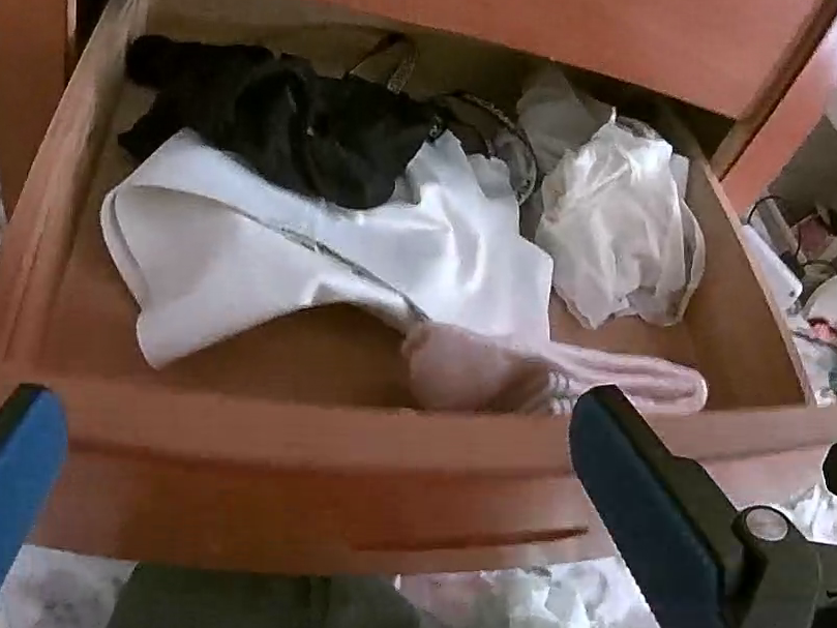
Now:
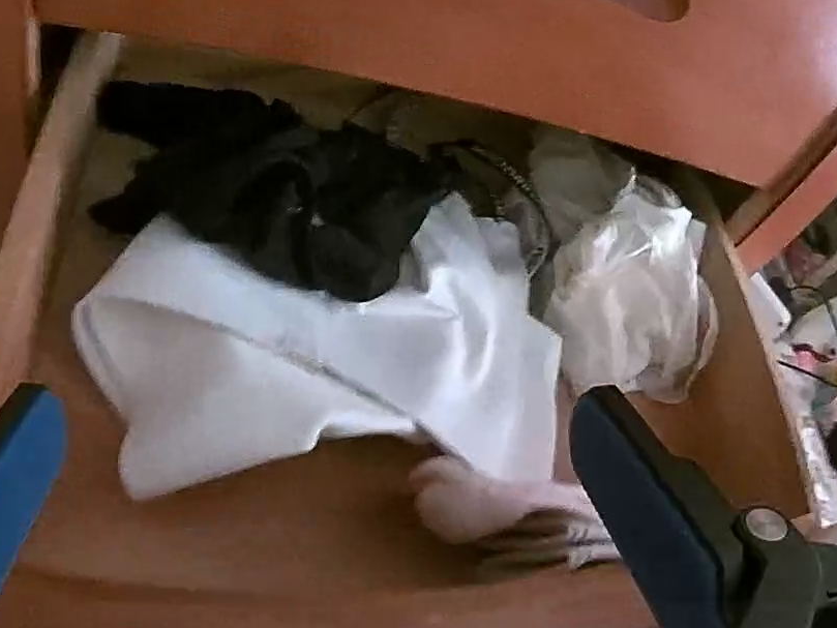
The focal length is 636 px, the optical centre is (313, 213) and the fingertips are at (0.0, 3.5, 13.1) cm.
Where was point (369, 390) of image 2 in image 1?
[364, 269]
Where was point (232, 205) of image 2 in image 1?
[236, 101]
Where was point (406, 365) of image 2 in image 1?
[400, 259]
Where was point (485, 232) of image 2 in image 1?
[476, 165]
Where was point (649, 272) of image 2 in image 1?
[631, 194]
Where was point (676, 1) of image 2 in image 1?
out of view
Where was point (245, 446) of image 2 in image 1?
[251, 308]
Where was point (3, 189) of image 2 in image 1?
[42, 113]
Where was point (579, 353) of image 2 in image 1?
[569, 270]
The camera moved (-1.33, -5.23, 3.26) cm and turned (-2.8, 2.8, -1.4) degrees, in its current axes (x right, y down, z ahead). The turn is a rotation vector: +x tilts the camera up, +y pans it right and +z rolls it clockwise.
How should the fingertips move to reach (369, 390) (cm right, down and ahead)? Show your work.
Match in image 1: (364, 269)
Lens distortion: small
Corrected for the turn = (364, 269) rotated by (2.8, -2.8, 1.4) degrees = (332, 239)
Shift in y = 239 - 390 = -151 px
Pixels from centre = 239 - 213 = 26 px
Depth = (focal length * move down - pixels from centre * move ahead) / shift = (636 * (-5.23) - 26 * 3.26) / (-151) = (-3326.28 - 84.76) / (-151) = -3411.04 / (-151) = 22.6 cm
Right of the camera: about 2.1 cm
Down from the camera: about 6.5 cm
Offset = (right, down, depth) - fingertips = (2.1, 6.5, 22.6) - (0.0, 3.5, 13.1) = (2.1, 3.0, 9.5) cm
Between the fingers? no
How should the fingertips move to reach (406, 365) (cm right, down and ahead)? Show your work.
Match in image 1: (400, 259)
Lens distortion: small
Corrected for the turn = (400, 259) rotated by (2.8, -2.8, 1.4) degrees = (368, 229)
Shift in y = 229 - 365 = -136 px
Pixels from centre = 229 - 213 = 16 px
Depth = (focal length * move down - pixels from centre * move ahead) / shift = (636 * (-5.23) - 16 * 3.26) / (-136) = (-3326.28 - 52.16) / (-136) = -3378.44 / (-136) = 24.8 cm
Right of the camera: about 3.7 cm
Down from the camera: about 6.1 cm
Offset = (right, down, depth) - fingertips = (3.7, 6.1, 24.8) - (0.0, 3.5, 13.1) = (3.7, 2.6, 11.7) cm
Between the fingers? no
